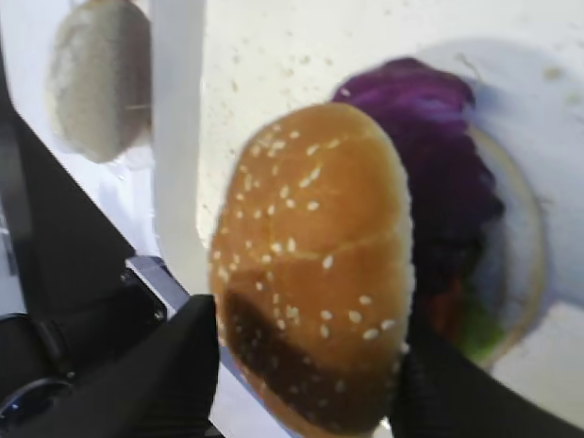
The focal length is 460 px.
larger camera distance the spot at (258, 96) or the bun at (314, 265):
the spot at (258, 96)
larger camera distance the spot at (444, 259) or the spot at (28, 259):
the spot at (28, 259)
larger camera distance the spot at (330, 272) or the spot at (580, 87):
the spot at (580, 87)
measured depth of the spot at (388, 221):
86 mm
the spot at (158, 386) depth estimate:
79 mm
